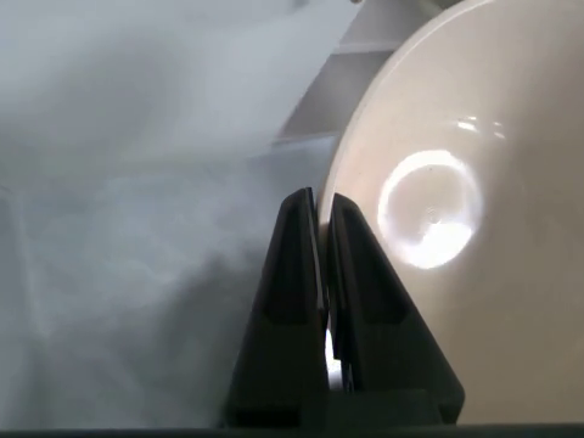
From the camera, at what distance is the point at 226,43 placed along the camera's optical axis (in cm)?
31.0

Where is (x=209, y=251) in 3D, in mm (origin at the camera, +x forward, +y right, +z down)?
(763, -159, 63)

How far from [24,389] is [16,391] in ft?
0.105

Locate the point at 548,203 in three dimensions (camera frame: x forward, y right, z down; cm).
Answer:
(17.5, 11.4, -0.7)

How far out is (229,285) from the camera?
764 millimetres

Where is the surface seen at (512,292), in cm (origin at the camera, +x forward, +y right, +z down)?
(17.7, 9.9, 3.3)

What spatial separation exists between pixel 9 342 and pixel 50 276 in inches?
5.88

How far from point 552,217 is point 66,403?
77.1 centimetres

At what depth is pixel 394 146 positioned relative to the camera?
0.542ft

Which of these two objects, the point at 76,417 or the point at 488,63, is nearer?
the point at 488,63

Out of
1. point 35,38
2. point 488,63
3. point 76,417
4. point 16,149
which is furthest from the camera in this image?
point 76,417

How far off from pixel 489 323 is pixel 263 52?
279 mm

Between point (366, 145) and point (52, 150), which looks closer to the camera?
point (366, 145)

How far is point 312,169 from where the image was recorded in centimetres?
84.6

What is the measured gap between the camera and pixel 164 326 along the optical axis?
0.722m

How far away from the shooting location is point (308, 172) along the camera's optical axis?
2.768 ft

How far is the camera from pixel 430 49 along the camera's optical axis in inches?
5.14

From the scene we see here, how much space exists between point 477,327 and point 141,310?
2.162ft

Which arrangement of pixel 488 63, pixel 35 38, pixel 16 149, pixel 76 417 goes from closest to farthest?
pixel 488 63 < pixel 35 38 < pixel 16 149 < pixel 76 417

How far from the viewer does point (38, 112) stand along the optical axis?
0.345m

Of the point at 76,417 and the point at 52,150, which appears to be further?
the point at 76,417

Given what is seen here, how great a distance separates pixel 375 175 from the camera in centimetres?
16.7

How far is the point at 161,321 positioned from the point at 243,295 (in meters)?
0.160
